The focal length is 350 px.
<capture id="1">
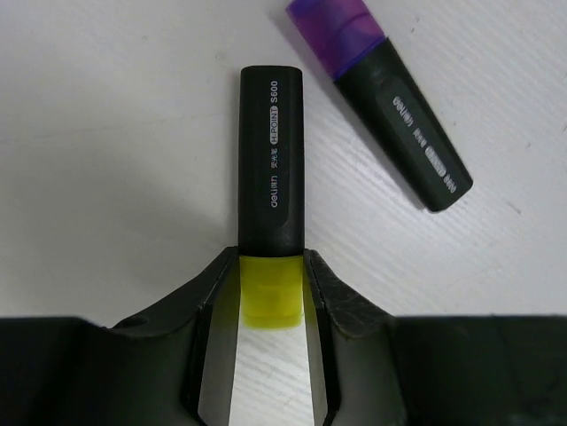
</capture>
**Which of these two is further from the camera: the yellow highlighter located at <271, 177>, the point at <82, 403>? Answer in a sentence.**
Checking the yellow highlighter located at <271, 177> against the point at <82, 403>, the farther from the camera turns out to be the yellow highlighter located at <271, 177>.

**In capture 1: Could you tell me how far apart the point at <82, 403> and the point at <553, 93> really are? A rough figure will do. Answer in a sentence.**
Measured in 3D, the distance from the point at <82, 403> to the point at <553, 93> is 206 mm.

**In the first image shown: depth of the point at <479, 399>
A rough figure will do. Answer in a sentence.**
The estimated depth of the point at <479, 399> from the camera is 29 mm.

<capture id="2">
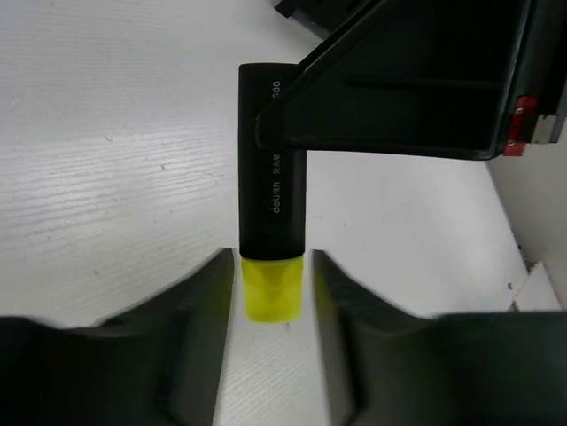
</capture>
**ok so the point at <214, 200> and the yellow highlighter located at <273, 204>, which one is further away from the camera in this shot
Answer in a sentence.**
Of the point at <214, 200> and the yellow highlighter located at <273, 204>, the one sitting further away is the point at <214, 200>.

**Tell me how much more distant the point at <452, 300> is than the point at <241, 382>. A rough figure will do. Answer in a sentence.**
Compared with the point at <241, 382>, the point at <452, 300> is farther from the lens by 207 mm.

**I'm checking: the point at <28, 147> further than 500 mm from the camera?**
No.

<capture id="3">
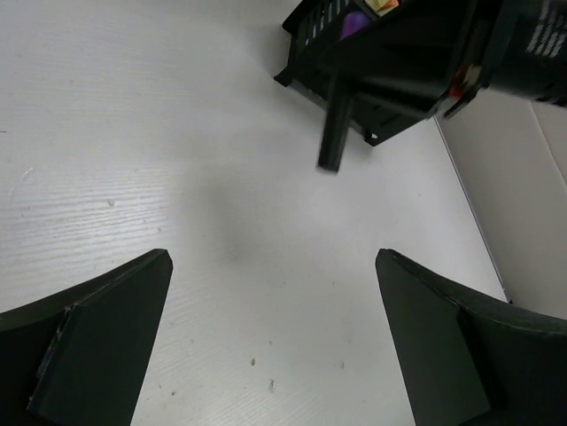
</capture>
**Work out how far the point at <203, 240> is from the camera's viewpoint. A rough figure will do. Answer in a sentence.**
The estimated depth of the point at <203, 240> from the camera is 299 mm.

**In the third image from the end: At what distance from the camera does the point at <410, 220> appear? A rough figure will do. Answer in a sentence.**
The point at <410, 220> appears at a camera distance of 160 mm.

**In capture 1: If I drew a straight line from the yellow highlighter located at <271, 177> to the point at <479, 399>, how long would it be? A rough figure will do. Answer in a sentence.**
Going straight from the yellow highlighter located at <271, 177> to the point at <479, 399> covers 111 mm.

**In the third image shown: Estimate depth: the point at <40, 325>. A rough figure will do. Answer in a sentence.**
The estimated depth of the point at <40, 325> from the camera is 73 mm.

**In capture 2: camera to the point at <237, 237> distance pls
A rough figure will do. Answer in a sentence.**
In camera coordinates, the point at <237, 237> has a depth of 285 mm.

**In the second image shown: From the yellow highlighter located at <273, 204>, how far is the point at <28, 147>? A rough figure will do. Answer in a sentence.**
The distance of the yellow highlighter located at <273, 204> from the point at <28, 147> is about 174 mm.

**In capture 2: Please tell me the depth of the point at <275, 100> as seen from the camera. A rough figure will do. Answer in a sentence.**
In camera coordinates, the point at <275, 100> has a depth of 120 mm.

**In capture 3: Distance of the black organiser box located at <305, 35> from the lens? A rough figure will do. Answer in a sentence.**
From the lens, the black organiser box located at <305, 35> is about 409 mm away.

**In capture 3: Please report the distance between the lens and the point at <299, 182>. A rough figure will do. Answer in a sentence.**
From the look of it, the point at <299, 182> is 397 mm from the camera.

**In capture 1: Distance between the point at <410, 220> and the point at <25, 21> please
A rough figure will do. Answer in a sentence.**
The 3D distance between the point at <410, 220> and the point at <25, 21> comes to 173 mm.

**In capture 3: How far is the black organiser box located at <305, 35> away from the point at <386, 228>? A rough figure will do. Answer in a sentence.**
A string stretched from the black organiser box located at <305, 35> to the point at <386, 228> would measure 265 mm.

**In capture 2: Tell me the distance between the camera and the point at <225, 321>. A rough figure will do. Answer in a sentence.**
The depth at the point at <225, 321> is 125 mm.

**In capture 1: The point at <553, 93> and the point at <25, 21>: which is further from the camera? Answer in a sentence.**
Of the point at <553, 93> and the point at <25, 21>, the one with the larger depth is the point at <553, 93>.

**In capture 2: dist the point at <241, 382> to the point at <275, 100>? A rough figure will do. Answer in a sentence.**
The segment joining the point at <241, 382> and the point at <275, 100> has a length of 215 mm.

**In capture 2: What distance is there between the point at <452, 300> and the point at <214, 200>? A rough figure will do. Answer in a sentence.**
Between the point at <452, 300> and the point at <214, 200>, the distance is 360 mm.

